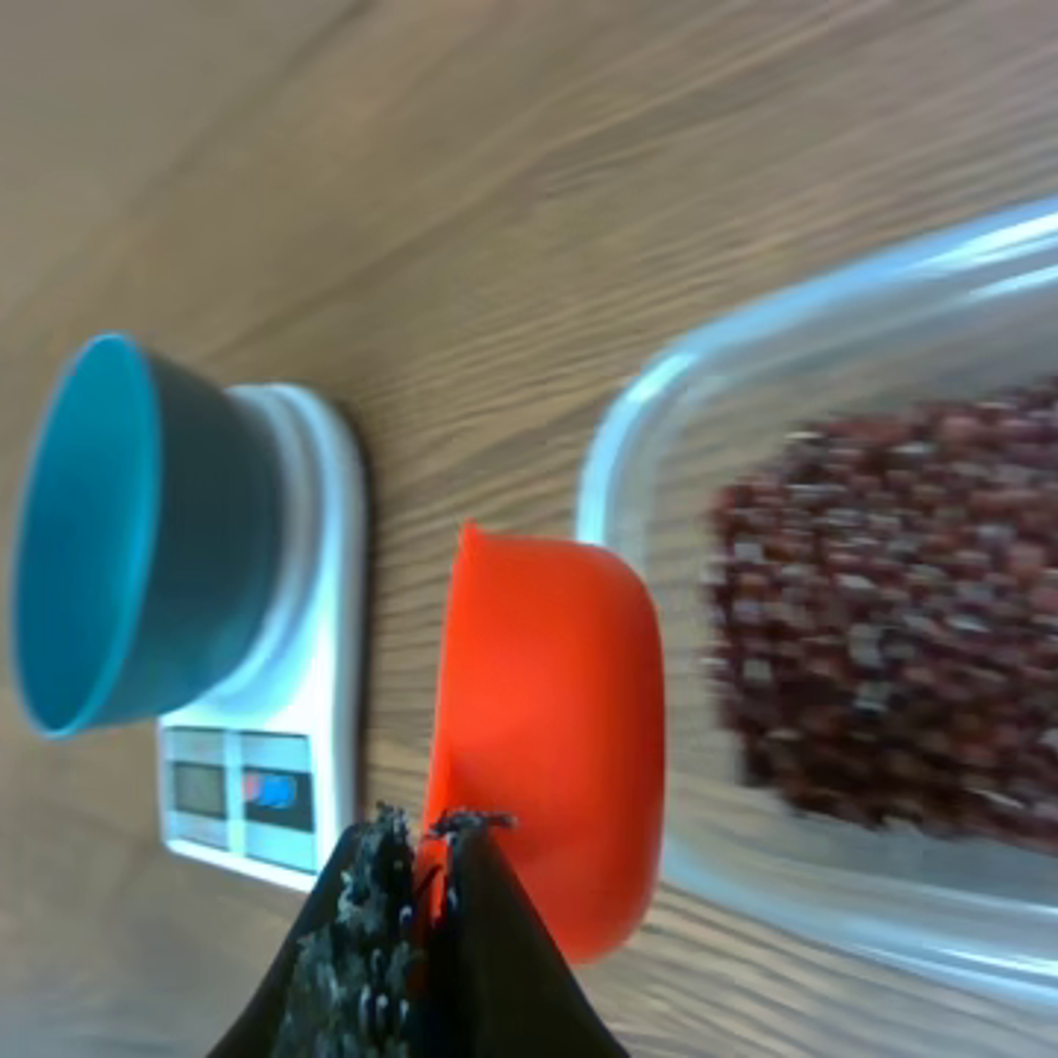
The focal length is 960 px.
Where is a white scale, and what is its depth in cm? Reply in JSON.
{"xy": [260, 739], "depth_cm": 41.2}
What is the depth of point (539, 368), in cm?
34.4
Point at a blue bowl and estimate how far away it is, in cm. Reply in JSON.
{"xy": [110, 562], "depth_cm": 47.2}
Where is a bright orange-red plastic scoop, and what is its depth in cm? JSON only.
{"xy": [548, 724], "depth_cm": 12.2}
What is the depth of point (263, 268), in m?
0.534
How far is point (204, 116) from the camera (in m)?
0.612
